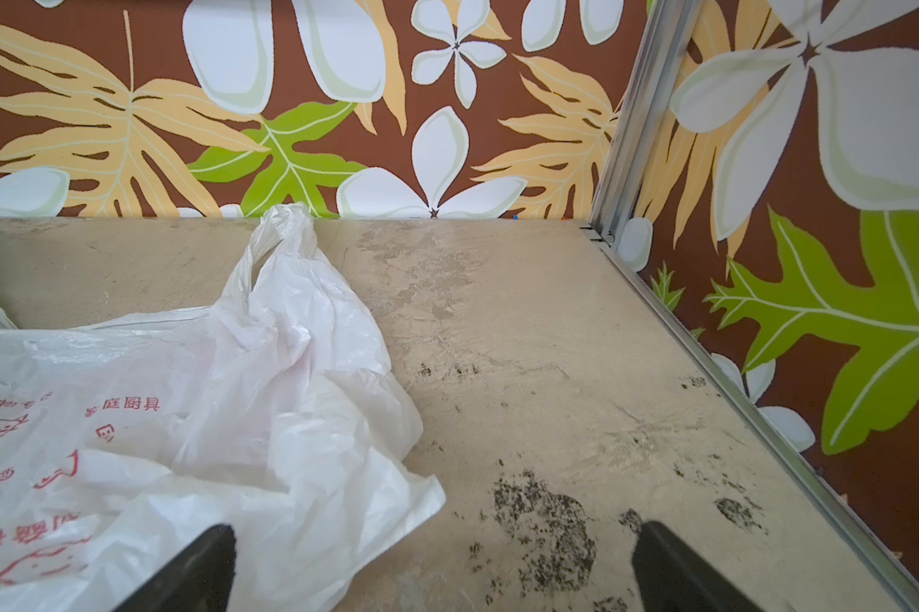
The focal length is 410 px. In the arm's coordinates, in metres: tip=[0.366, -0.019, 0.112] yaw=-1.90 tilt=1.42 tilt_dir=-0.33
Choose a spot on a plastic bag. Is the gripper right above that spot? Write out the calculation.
Plastic bag: pixel (106, 430)
Going straight down, the gripper lands: below the image
Error right in the image ≈ -0.146 m
Error up in the image ≈ 0.072 m
Image right, in the arm's axes = (cos(yaw), sin(yaw)) = (cos(-1.90), sin(-1.90)) = (-0.323, -0.946)
Image up, in the arm's axes = (-sin(yaw), cos(yaw)) = (0.946, -0.323)
Move = error right × image right + error up × image up = -0.146 × (-0.323, -0.946) + 0.072 × (0.946, -0.323) = (0.115, 0.115) m
Goal = tip + move = (0.366, -0.019) + (0.115, 0.115) = (0.481, 0.096) m
Length of the move = √(0.115² + 0.115²) = 0.163 m
Lined up (within 0.02 m)? 0.163 ≥ 0.02, so no
